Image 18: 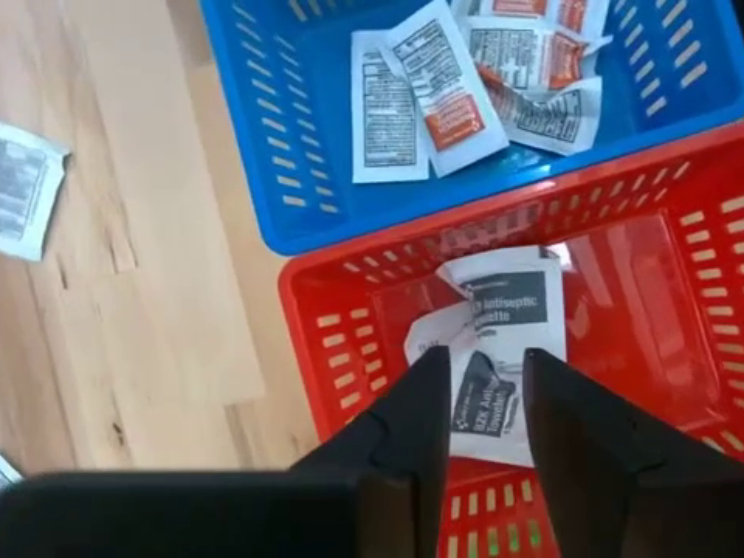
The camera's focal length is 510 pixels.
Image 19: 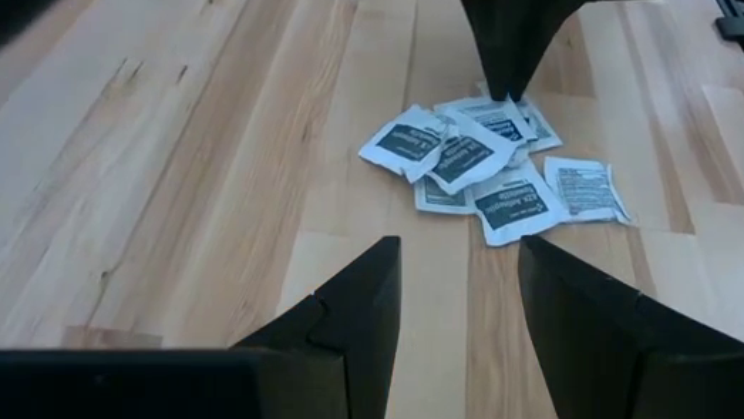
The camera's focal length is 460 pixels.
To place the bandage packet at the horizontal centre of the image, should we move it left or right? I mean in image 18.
right
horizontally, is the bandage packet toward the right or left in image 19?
right
